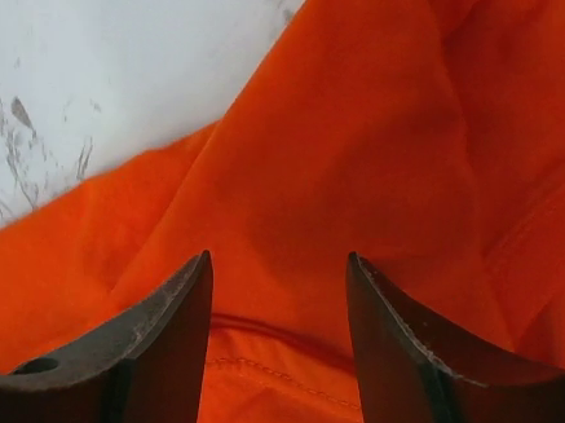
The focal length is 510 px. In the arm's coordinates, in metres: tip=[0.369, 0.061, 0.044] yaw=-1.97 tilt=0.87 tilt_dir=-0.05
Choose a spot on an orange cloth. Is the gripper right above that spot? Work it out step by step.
Orange cloth: at (472, 115)
Going straight down, the gripper lands at: (292, 261)
Error right in the image ≈ 0.053 m
Error up in the image ≈ 0.044 m
Image right, in the arm's axes = (cos(yaw), sin(yaw)) = (cos(-1.97), sin(-1.97)) = (-0.389, -0.921)
Image up, in the arm's axes = (-sin(yaw), cos(yaw)) = (0.921, -0.389)
Move = error right × image right + error up × image up = 0.053 × (-0.389, -0.921) + 0.044 × (0.921, -0.389) = (0.020, -0.066) m
New position = tip + move = (0.369, 0.061) + (0.020, -0.066) = (0.389, -0.005) m
Distance to move = √(0.020² + (-0.066)²) = 0.069 m
Lined up (within 0.02 m)? 0.069 ≥ 0.02, so no
